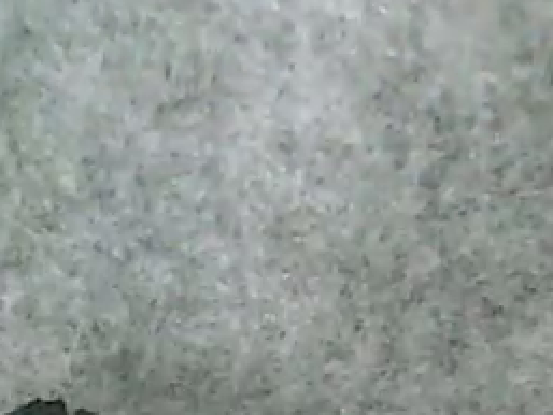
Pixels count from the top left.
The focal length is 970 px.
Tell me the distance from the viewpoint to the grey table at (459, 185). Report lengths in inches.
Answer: 6
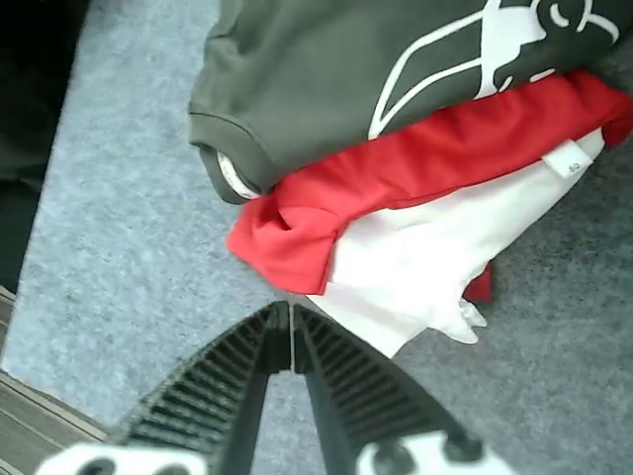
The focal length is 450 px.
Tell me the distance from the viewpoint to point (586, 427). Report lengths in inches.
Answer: 10
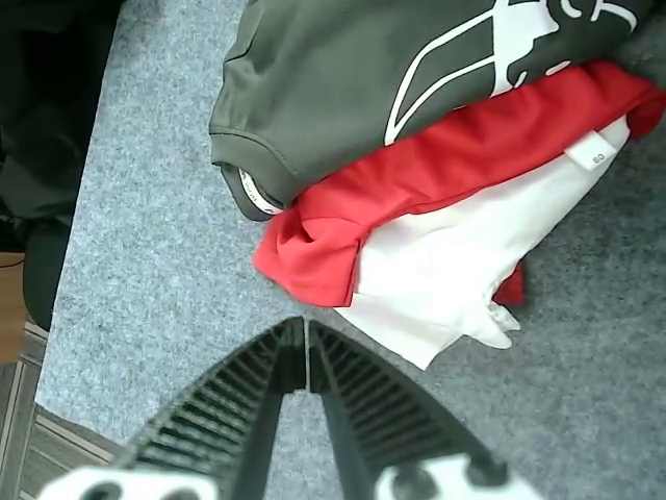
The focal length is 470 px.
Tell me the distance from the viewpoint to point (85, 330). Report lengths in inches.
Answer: 15
